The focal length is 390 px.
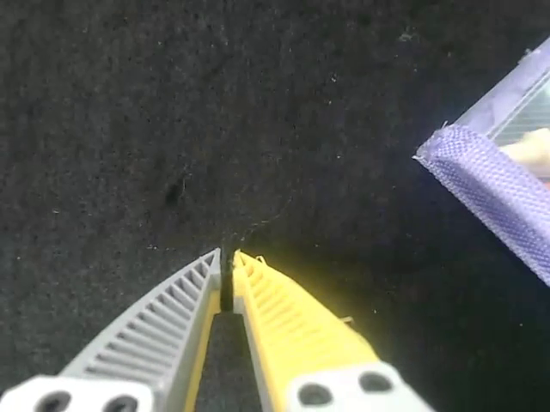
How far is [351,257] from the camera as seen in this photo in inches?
5.77

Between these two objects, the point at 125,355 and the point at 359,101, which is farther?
the point at 359,101

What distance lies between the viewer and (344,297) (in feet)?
0.482

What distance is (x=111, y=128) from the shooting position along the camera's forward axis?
0.162 meters

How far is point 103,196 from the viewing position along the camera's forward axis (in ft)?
0.532

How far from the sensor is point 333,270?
0.148 metres

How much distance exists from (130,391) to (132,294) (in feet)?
0.315

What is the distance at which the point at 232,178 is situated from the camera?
0.157 meters

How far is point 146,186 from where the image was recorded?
16.1 cm

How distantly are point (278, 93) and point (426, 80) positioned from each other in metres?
0.056

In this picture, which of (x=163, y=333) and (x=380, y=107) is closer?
(x=163, y=333)

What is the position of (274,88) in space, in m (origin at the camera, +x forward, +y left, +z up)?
(0.156, -0.004, 0.045)

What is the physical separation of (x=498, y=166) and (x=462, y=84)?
0.047 m

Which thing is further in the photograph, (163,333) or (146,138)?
(146,138)

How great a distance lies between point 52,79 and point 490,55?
175mm

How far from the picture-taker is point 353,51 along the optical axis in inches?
6.02

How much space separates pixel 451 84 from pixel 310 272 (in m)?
0.089

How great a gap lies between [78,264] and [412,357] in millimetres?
137

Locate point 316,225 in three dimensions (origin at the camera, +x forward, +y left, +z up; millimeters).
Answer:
(147, -19, -9)

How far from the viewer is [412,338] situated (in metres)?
0.148

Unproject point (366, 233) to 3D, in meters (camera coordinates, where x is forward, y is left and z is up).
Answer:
(0.146, -0.038, -0.012)
